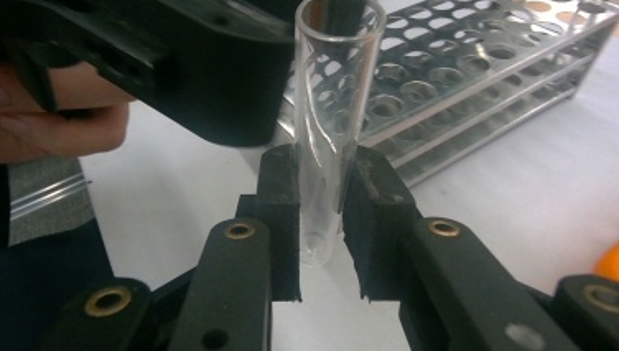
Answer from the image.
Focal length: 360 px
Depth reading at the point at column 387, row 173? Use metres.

0.089

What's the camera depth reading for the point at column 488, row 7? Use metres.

0.270

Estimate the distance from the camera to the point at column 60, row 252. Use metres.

0.284

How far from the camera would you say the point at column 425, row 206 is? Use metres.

0.242

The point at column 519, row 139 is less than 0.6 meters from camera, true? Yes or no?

Yes.

